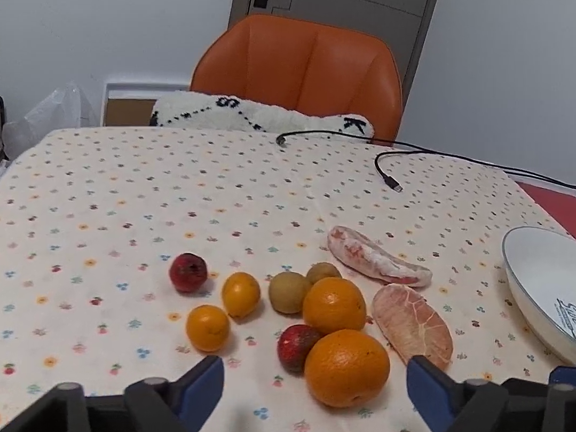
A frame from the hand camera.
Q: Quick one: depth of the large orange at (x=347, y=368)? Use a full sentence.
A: The depth of the large orange at (x=347, y=368) is 0.184 metres.
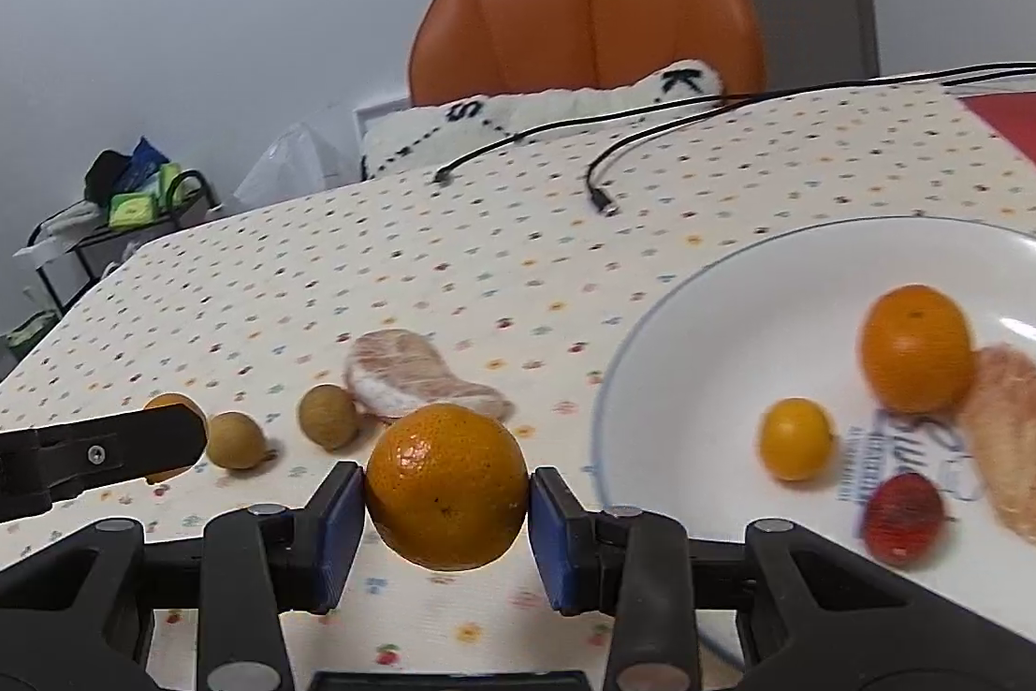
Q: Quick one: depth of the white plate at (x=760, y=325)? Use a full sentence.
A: The depth of the white plate at (x=760, y=325) is 0.238 metres.
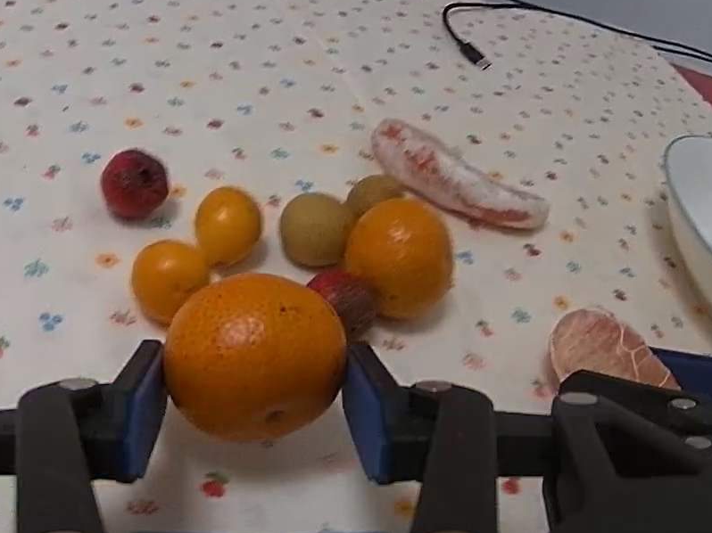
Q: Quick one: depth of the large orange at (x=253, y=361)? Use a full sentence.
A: The depth of the large orange at (x=253, y=361) is 0.130 metres.
